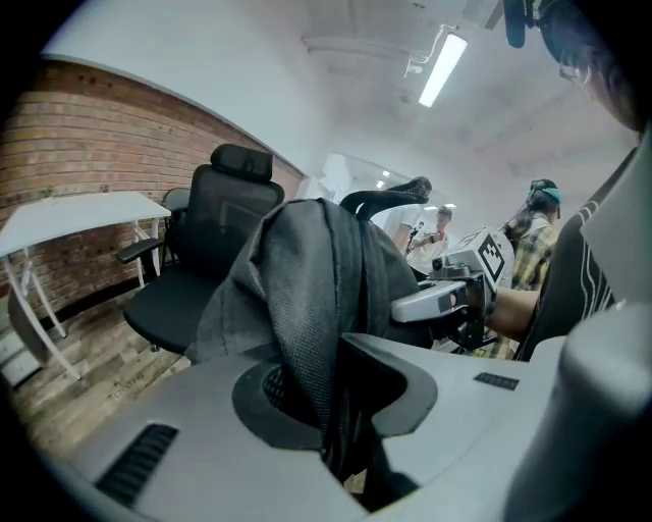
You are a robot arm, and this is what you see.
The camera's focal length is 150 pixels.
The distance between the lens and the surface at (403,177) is 2.65 m.
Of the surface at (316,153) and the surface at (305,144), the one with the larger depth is the surface at (316,153).
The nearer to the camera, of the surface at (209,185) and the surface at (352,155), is the surface at (209,185).
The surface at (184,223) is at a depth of 0.64 m.
